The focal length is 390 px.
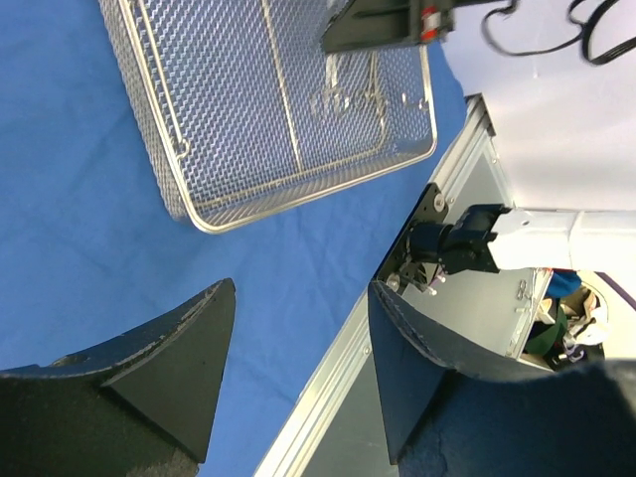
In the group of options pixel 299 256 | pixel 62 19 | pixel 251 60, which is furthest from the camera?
pixel 299 256

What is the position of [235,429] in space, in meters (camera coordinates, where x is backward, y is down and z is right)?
(-0.430, 0.207, -0.089)

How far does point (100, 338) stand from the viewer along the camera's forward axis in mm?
332

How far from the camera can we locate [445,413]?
0.062m

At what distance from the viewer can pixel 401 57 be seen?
1.644 feet

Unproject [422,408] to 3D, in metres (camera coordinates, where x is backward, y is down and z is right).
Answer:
(-0.075, 0.032, 0.021)

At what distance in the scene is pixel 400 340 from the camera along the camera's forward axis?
0.308 feet

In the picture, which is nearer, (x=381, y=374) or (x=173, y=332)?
(x=173, y=332)

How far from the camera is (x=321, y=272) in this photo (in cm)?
49.0

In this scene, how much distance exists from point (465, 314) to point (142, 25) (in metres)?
0.677

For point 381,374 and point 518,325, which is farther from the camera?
point 518,325

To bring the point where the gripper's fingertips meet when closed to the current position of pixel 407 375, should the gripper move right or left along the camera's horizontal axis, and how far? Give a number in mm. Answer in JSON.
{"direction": "right", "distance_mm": 26}

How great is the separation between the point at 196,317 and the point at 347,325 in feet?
1.474

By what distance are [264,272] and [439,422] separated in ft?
1.240

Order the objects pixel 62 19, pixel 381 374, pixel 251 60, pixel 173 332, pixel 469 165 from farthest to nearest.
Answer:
1. pixel 469 165
2. pixel 251 60
3. pixel 62 19
4. pixel 381 374
5. pixel 173 332

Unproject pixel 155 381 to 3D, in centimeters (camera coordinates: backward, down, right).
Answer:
(-7.7, 2.7, -3.2)

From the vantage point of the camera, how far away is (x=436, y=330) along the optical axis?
95 mm

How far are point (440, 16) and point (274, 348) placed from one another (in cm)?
36.2

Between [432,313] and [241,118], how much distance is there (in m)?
0.458

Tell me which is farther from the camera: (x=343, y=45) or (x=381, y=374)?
(x=343, y=45)

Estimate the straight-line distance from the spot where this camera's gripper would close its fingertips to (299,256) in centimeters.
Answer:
31.6

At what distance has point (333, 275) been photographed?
50.5cm

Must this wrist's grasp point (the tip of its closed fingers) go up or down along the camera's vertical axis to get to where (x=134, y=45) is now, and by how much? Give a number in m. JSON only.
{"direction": "up", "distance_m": 0.155}

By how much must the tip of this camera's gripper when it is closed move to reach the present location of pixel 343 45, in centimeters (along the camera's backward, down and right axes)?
(-16.4, -17.7, 2.7)

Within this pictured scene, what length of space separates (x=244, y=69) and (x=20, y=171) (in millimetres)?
222

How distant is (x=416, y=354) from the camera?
8.0 centimetres

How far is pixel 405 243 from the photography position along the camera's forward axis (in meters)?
0.584
